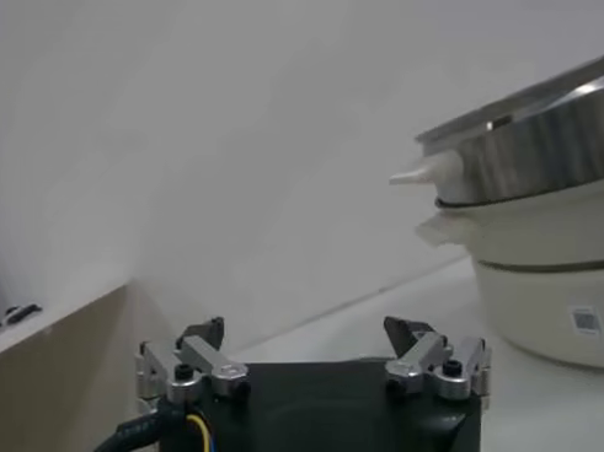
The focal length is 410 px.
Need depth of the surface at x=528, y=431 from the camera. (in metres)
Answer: Around 0.298 meters
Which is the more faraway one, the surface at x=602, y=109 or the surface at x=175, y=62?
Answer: The surface at x=175, y=62
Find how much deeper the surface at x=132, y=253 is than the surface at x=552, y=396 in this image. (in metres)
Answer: Around 0.376 meters
